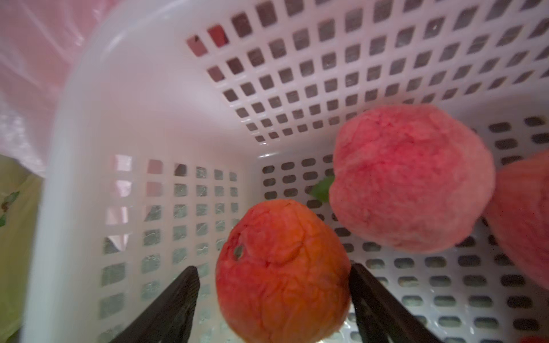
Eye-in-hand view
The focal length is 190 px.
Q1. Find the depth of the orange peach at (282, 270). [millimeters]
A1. 81mm

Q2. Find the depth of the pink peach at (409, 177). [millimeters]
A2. 72mm

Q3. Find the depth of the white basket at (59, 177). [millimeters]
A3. 76mm

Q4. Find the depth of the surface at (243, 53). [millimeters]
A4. 84mm

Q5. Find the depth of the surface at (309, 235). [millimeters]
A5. 89mm

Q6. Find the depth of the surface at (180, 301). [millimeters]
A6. 75mm

